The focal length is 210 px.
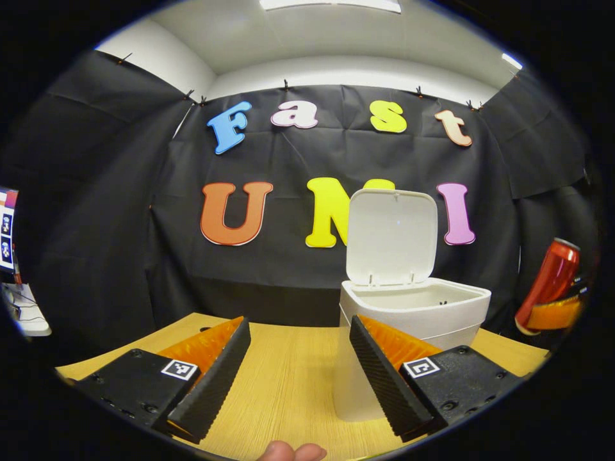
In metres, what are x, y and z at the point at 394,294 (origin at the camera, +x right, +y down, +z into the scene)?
(0.161, 0.132, 0.337)

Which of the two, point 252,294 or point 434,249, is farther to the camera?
point 252,294

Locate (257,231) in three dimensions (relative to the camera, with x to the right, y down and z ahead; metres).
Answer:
(-0.178, 0.004, 0.720)

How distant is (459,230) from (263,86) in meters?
1.232

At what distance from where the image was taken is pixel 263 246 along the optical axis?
70.9cm

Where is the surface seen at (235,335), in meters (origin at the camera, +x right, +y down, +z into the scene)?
(-0.045, 0.074, 0.107)

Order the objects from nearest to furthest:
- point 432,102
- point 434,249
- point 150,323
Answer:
1. point 434,249
2. point 150,323
3. point 432,102

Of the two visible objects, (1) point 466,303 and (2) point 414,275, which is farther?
(2) point 414,275

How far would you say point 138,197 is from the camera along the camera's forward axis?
0.596m

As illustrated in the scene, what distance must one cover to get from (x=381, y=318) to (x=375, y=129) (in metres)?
0.878

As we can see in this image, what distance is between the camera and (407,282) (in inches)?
13.66

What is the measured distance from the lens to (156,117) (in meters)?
0.595

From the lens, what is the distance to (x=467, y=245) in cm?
66.5

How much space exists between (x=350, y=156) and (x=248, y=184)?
0.422 m

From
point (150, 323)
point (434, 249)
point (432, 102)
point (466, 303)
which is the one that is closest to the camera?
point (466, 303)

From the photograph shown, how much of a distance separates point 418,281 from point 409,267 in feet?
0.129

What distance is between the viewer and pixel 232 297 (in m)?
0.682

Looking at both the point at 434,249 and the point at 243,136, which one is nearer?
the point at 434,249

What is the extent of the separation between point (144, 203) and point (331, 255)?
2.568 ft

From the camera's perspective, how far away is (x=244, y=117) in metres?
0.794

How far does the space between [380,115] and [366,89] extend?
0.730 ft

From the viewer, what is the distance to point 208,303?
684 mm

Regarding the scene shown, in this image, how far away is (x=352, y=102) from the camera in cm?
77.9
